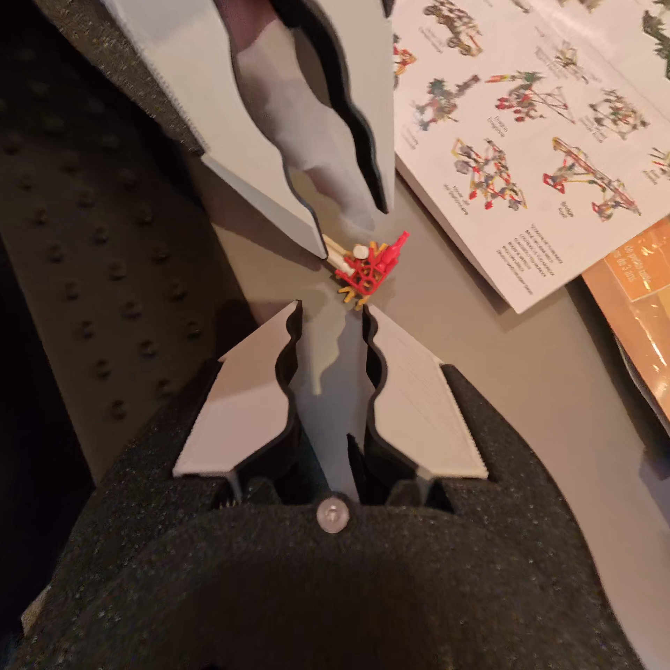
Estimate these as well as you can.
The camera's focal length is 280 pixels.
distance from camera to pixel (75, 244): 14.3 centimetres
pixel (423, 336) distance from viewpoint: 16.2 centimetres
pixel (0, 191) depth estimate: 14.5 centimetres
